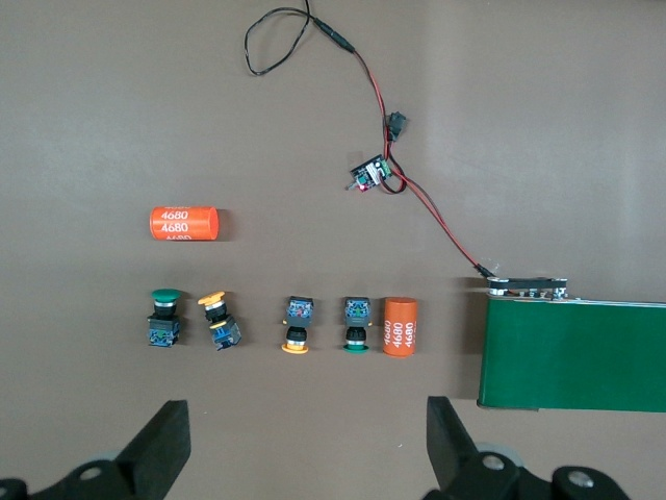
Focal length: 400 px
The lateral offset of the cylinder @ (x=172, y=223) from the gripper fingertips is 21.2 centimetres left.
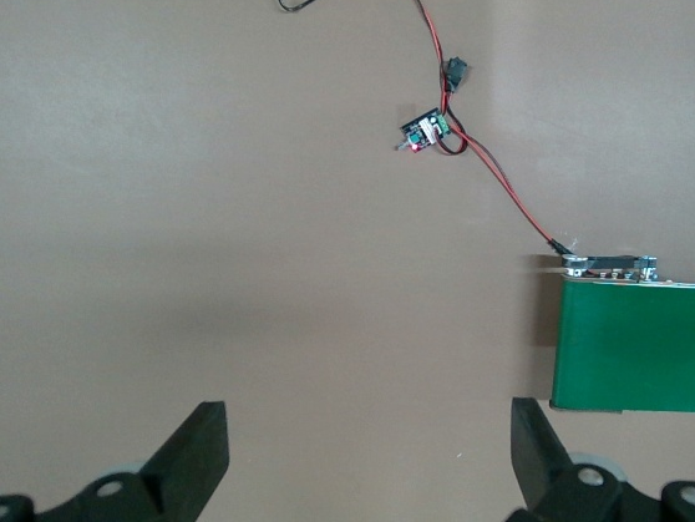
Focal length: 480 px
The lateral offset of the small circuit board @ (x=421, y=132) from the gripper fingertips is 3.2 centimetres right.
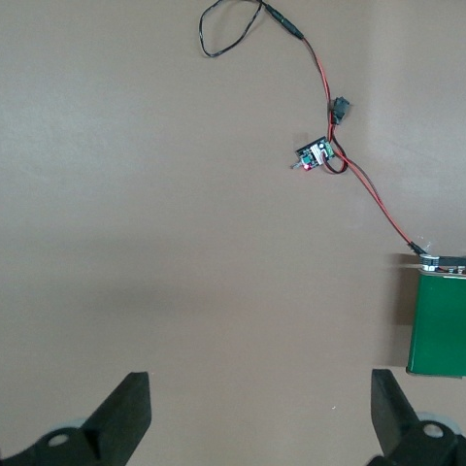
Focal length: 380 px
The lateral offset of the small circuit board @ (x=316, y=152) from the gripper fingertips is 5.5 centimetres right.
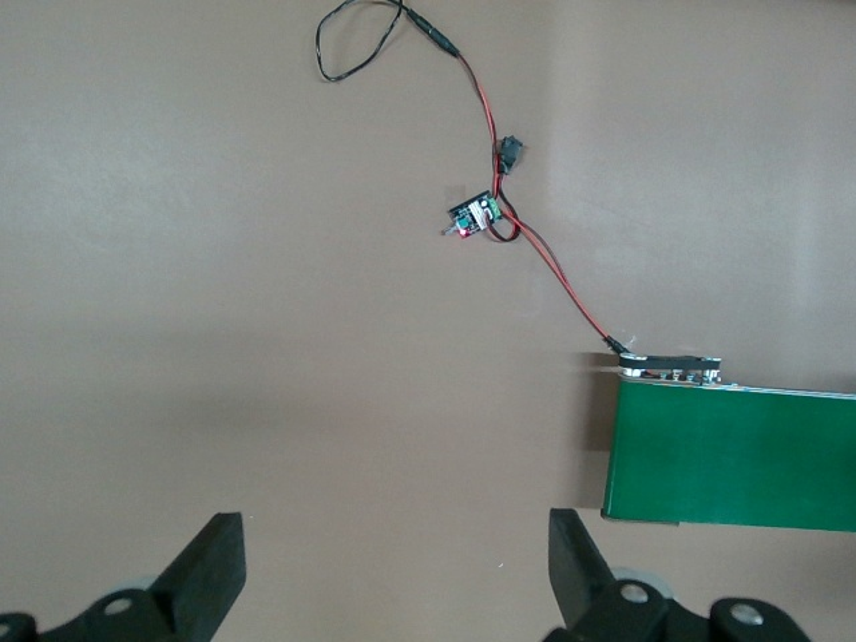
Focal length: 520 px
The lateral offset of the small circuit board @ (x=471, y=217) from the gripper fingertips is 5.2 centimetres right.
